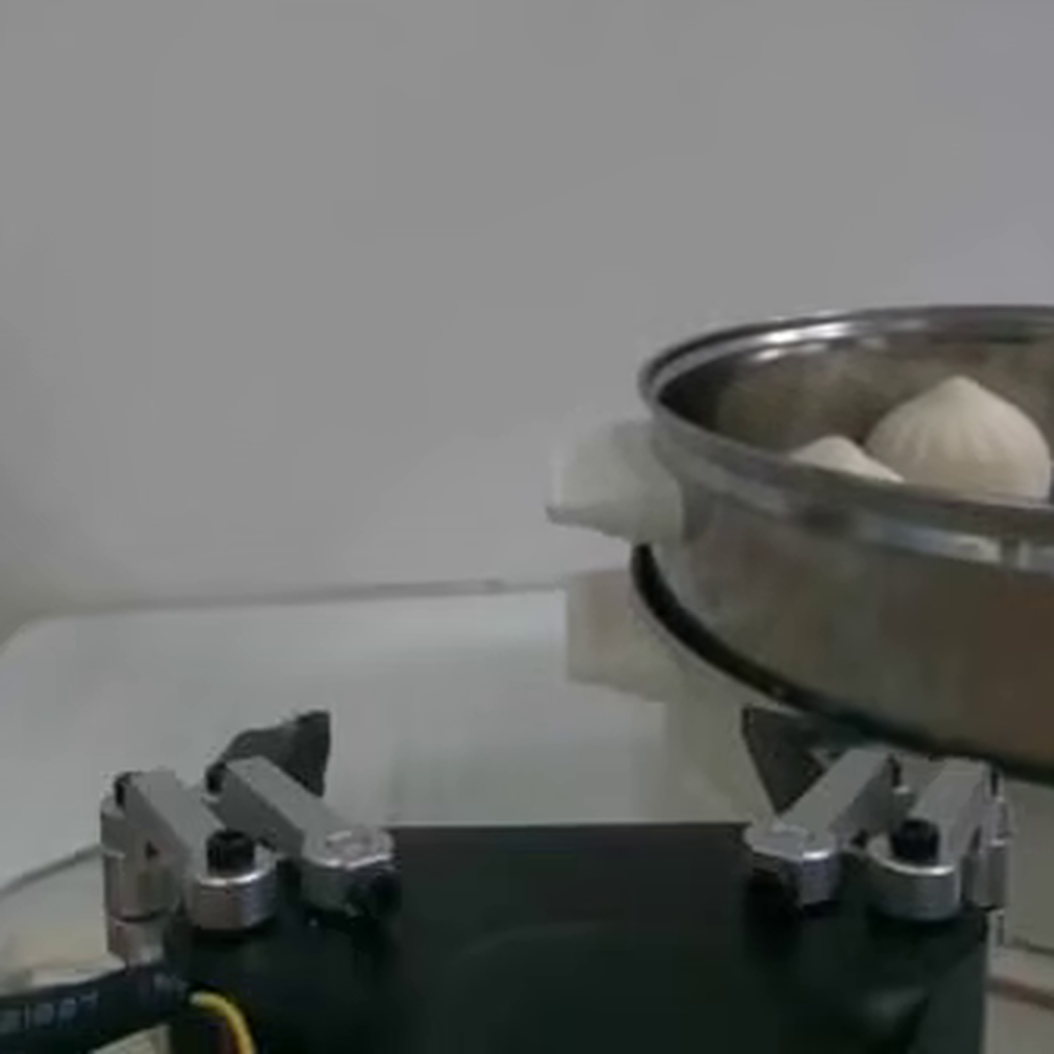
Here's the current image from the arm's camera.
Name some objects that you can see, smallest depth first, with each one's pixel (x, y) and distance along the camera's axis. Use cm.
- white steamed bun: [839, 453], 36.7 cm
- white steamed bun: [958, 434], 42.1 cm

